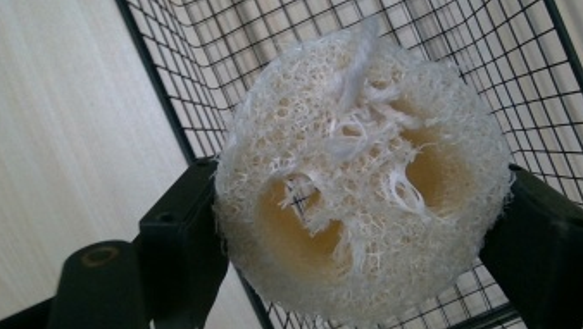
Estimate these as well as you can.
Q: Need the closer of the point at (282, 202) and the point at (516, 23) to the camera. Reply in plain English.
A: The point at (282, 202) is in front.
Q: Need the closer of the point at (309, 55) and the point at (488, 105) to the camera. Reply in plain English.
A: The point at (309, 55) is in front.
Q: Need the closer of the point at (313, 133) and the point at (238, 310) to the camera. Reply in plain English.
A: The point at (313, 133) is in front.
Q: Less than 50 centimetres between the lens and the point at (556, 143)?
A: yep
